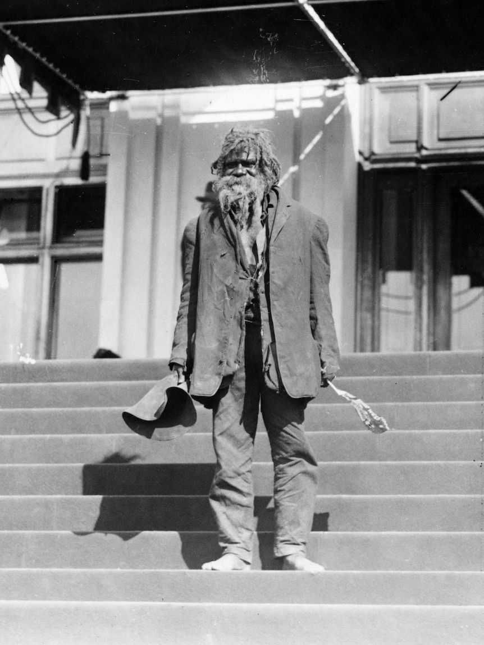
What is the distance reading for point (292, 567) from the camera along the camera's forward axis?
5.26 m

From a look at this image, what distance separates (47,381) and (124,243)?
3.35 m

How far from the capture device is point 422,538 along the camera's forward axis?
18.5 feet

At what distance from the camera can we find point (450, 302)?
11.6m

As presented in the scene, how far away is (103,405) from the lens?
805cm

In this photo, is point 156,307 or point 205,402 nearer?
point 205,402

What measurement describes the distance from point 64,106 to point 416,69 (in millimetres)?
3631

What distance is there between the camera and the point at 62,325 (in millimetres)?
12273

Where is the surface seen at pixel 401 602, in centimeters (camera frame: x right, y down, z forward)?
(66, 116, 498)

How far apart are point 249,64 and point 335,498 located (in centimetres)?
653

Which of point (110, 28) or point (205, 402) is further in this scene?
point (110, 28)

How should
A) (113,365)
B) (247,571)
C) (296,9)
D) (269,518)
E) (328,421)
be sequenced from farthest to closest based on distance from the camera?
(296,9)
(113,365)
(328,421)
(269,518)
(247,571)

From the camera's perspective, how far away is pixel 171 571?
16.9ft

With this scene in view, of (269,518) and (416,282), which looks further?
(416,282)

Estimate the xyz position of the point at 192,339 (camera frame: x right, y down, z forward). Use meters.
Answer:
(-0.23, 0.08, 5.61)

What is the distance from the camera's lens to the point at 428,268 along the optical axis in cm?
1157

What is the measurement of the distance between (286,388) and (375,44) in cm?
632

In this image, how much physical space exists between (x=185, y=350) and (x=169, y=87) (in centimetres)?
688

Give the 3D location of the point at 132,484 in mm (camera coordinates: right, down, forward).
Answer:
(-598, 885, 6598)

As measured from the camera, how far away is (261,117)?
11742 millimetres

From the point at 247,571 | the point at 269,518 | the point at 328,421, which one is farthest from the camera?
the point at 328,421

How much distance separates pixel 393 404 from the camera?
734 cm

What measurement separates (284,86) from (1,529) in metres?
6.56
